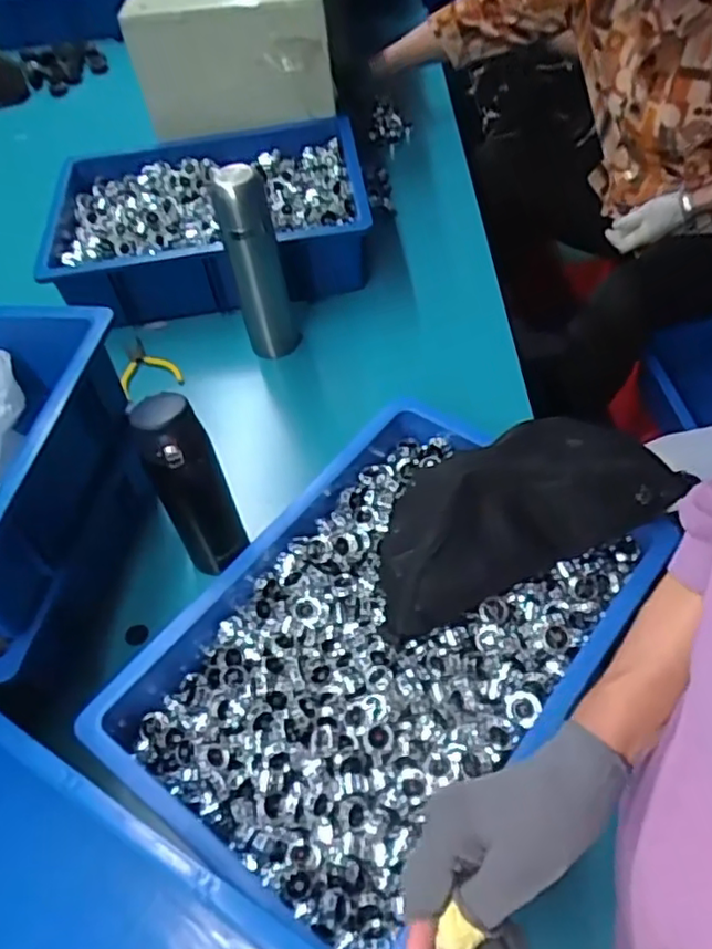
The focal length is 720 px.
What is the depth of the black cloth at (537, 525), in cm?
65.8
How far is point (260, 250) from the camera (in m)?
0.865
